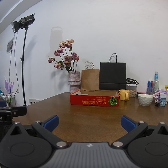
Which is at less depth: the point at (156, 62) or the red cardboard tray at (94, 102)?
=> red cardboard tray at (94, 102)
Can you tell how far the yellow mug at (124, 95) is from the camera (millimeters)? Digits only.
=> 716
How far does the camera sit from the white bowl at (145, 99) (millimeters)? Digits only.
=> 539
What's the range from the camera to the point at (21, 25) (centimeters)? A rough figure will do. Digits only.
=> 85
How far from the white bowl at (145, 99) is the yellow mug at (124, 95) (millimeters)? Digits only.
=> 197
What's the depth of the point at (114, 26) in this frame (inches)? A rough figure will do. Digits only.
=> 36
